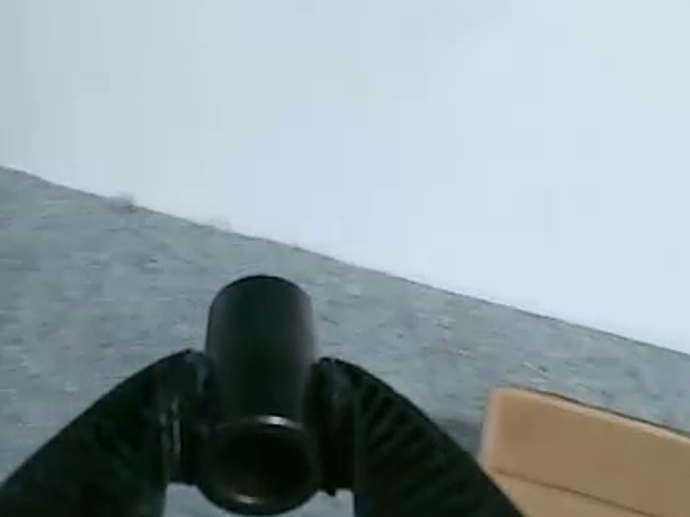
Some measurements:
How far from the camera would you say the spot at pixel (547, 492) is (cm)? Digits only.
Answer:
34.0
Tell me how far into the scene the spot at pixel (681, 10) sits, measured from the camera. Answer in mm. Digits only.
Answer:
401
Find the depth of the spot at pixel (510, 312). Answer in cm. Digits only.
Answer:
47.5
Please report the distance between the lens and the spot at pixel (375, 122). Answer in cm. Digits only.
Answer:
46.2
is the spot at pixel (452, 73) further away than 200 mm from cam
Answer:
Yep
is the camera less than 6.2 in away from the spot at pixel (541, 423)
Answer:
Nope
